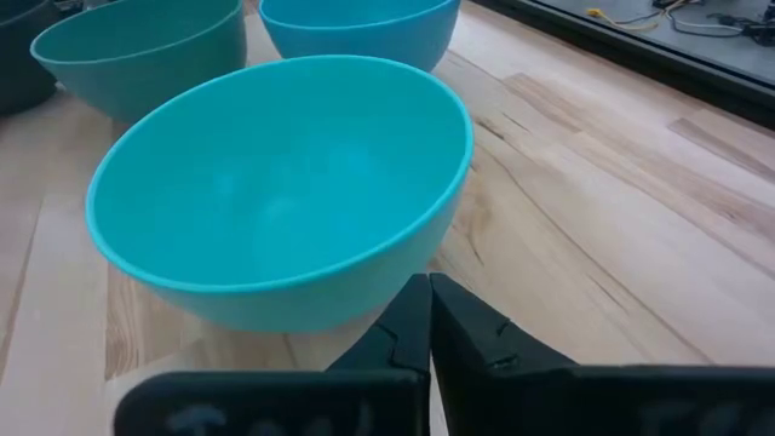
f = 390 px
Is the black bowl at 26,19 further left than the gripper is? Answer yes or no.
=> yes
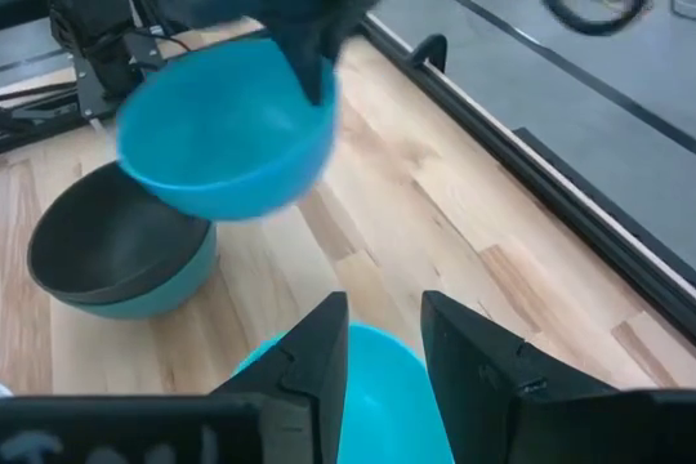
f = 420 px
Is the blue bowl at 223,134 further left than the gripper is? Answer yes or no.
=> yes
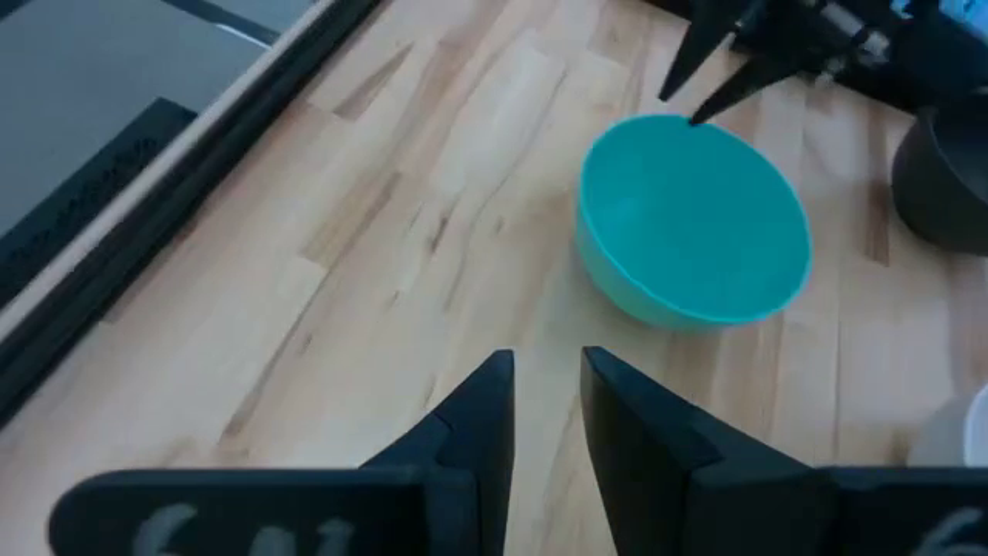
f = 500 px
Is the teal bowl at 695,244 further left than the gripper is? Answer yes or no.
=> no
